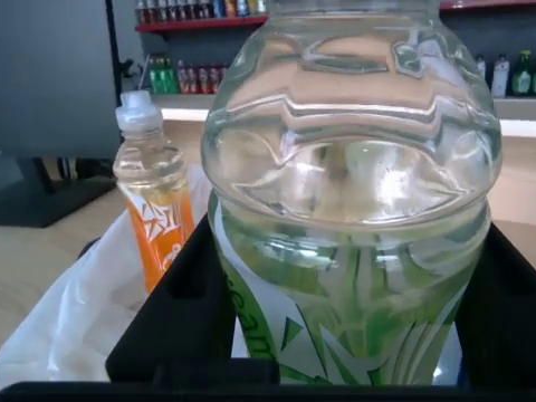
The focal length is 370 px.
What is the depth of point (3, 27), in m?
0.592
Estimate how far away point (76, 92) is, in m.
0.629
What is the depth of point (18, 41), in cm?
59.7
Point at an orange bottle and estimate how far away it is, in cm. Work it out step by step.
Position in the image: (150, 163)
Endpoints: (126, 195), (186, 178)
Size in pixels = √((186 − 126)² + (195 − 178)²) = 62 px
Physical size ≈ 5.9 cm
Distance = focal length × physical size ÷ size in pixels = 370 × 5.9 ÷ 62 = 35.2 cm
